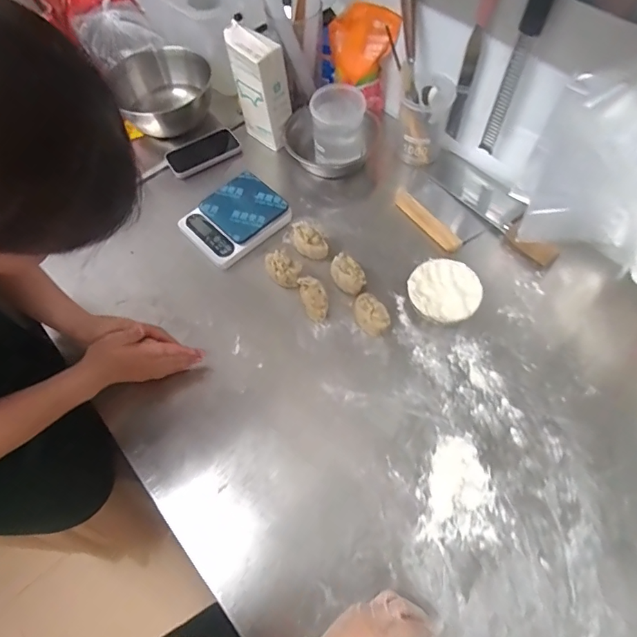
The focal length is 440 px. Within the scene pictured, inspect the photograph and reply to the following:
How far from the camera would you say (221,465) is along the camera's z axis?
2.054ft

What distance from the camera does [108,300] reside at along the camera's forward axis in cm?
76.6

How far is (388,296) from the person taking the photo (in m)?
0.74

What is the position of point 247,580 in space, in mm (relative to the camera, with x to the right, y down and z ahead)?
(-90, 333, 563)

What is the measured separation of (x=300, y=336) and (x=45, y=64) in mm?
494

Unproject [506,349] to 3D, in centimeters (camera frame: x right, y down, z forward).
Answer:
(29.7, 5.0, 70.0)

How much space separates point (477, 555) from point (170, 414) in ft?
1.52

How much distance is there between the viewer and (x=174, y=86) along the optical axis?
966 millimetres

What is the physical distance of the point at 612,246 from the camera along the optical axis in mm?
707

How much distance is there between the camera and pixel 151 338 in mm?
629

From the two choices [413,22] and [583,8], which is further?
[413,22]

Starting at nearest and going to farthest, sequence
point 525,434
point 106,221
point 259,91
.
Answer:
point 106,221 < point 525,434 < point 259,91

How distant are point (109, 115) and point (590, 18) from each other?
1.977 ft

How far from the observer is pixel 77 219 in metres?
0.32

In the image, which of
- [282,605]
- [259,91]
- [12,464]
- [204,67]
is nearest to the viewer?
[282,605]

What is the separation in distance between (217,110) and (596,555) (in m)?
1.01

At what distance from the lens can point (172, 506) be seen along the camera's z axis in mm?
602

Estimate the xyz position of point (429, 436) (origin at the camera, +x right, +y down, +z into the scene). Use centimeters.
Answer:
(15.8, 16.9, 62.9)

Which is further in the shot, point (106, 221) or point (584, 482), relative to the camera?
point (584, 482)

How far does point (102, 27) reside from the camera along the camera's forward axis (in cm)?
96.9

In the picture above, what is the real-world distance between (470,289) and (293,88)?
563 mm

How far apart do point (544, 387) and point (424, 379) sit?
17.4 centimetres

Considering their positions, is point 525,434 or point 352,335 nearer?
point 525,434
